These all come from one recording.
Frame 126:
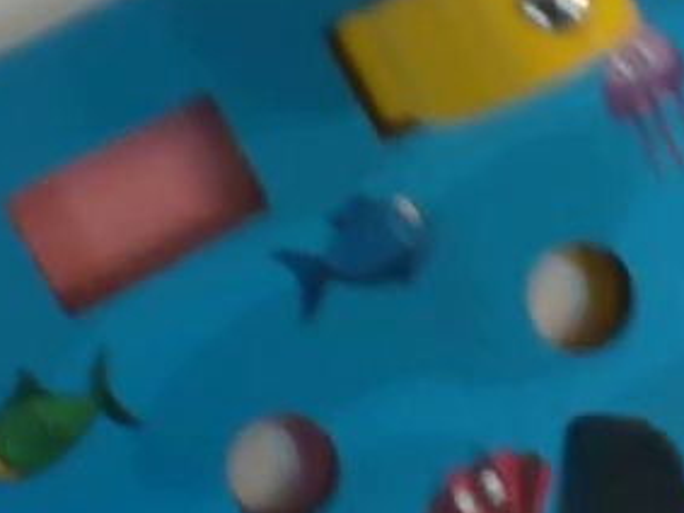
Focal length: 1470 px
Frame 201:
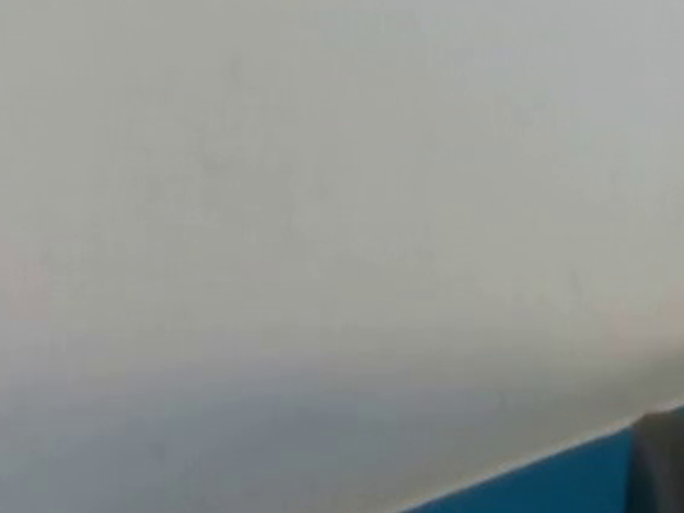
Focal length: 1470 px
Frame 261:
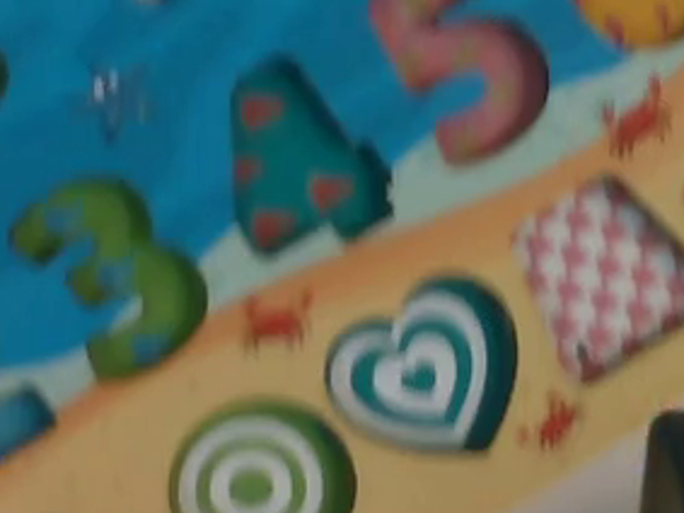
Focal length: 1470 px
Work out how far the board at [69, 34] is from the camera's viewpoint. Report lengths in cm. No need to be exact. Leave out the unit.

29

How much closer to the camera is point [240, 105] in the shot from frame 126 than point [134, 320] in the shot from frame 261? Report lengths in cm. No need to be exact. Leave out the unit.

11

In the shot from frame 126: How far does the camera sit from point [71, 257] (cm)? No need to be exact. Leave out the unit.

17

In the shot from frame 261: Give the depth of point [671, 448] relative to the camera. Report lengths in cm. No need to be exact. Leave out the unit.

11

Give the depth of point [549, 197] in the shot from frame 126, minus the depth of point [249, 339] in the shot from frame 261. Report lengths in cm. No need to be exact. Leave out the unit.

-11

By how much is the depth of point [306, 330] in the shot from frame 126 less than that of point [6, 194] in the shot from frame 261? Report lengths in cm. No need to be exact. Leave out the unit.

11

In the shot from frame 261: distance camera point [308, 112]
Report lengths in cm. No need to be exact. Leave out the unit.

29

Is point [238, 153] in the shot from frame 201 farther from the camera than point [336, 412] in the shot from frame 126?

Nope

